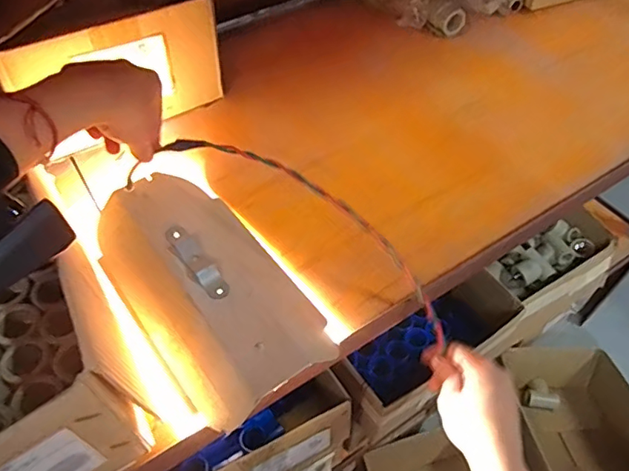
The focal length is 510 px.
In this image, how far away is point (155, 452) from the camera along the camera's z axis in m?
0.348

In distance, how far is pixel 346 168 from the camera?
0.534m

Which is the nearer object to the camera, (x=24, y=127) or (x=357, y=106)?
(x=24, y=127)

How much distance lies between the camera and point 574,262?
81.8 cm

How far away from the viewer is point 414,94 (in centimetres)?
61.8

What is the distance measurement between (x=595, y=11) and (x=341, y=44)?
353mm

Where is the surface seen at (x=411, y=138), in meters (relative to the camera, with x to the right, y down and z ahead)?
(0.108, -0.109, 0.572)

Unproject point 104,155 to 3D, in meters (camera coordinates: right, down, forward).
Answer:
(-0.226, -0.087, 0.553)

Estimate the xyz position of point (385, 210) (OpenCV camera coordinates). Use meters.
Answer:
(0.068, -0.024, 0.496)

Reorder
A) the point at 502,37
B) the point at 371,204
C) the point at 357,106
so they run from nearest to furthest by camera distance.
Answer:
the point at 371,204, the point at 357,106, the point at 502,37

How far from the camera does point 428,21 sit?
67.3cm

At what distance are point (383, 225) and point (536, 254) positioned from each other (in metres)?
0.468

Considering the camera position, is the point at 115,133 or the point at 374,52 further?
the point at 374,52

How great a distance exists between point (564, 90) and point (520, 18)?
149mm

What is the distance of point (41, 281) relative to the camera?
39.2 centimetres

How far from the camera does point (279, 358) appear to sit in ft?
1.165

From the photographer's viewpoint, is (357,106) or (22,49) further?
(357,106)

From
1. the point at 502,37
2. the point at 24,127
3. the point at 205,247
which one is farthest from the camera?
the point at 502,37

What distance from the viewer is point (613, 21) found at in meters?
0.688

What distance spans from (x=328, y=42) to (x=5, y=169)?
0.509 meters

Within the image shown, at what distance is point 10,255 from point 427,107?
473 millimetres

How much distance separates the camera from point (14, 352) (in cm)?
35.6

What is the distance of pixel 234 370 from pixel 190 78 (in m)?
0.354
